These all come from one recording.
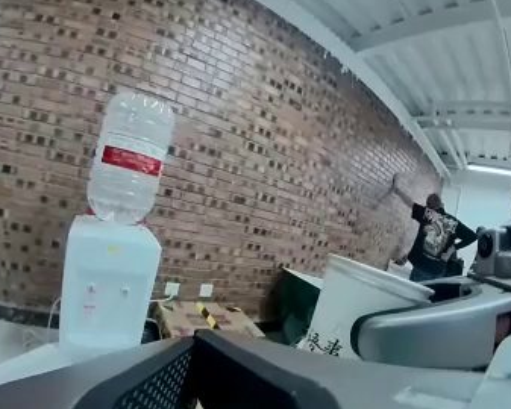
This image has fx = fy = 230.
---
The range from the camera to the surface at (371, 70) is 213 centimeters.
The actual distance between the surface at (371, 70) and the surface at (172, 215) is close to 235 centimeters.
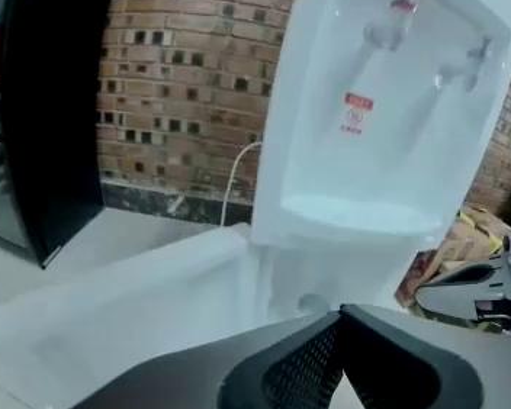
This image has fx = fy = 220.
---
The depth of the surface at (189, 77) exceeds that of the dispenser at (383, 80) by 52 centimeters.
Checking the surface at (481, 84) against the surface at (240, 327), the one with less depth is the surface at (481, 84).
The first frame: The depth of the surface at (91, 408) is 4 centimeters.
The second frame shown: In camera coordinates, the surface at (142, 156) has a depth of 85 centimeters.
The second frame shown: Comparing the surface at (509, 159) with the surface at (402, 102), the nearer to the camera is the surface at (402, 102).
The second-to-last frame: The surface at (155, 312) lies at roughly 118 centimeters from the camera.
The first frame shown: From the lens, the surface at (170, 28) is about 104 centimeters away.
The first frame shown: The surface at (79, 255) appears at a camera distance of 50 centimeters.
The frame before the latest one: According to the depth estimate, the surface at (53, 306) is 86 centimeters from the camera.
